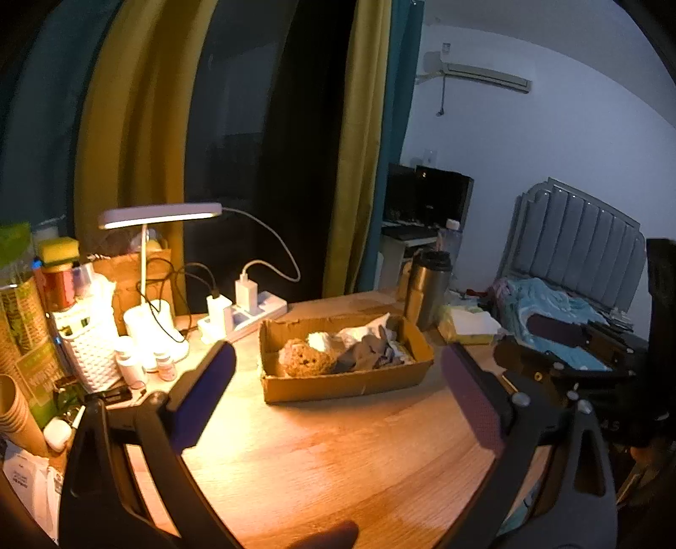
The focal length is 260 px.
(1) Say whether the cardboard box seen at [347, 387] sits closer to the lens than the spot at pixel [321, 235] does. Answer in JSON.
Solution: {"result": true}
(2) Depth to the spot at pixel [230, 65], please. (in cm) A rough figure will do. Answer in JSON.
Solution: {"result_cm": 63}
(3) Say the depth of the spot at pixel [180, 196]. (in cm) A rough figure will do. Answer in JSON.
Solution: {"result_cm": 44}
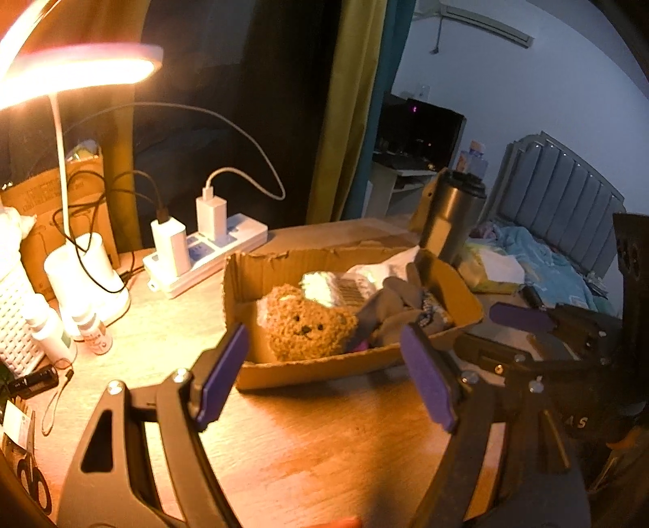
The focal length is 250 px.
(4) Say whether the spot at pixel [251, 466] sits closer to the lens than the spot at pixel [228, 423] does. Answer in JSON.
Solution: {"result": true}
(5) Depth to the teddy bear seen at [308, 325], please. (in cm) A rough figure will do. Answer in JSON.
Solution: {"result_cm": 18}
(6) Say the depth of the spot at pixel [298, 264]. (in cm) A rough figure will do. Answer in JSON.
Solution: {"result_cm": 27}
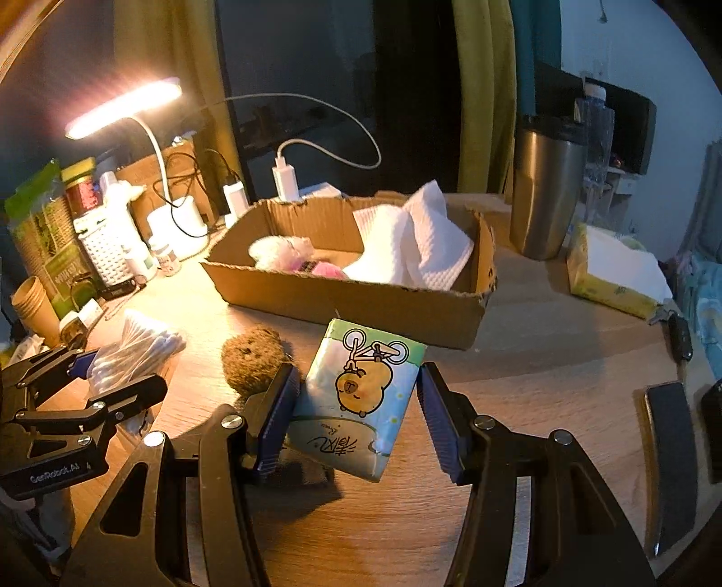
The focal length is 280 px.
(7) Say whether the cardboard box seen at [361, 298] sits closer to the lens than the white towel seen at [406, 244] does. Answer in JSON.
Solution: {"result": true}
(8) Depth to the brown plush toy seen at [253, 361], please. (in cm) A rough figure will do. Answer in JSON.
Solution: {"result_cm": 19}
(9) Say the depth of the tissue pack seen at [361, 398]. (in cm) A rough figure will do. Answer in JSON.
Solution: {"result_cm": 11}
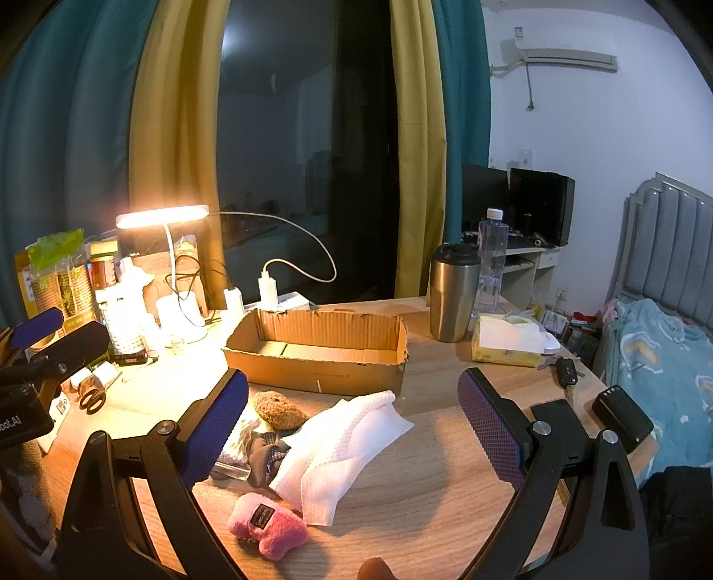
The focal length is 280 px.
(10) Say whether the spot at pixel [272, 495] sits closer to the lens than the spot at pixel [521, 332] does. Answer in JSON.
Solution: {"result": true}
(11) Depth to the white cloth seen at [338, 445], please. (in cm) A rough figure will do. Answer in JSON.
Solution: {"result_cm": 22}
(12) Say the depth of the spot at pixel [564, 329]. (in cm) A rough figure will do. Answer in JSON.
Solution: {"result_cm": 154}
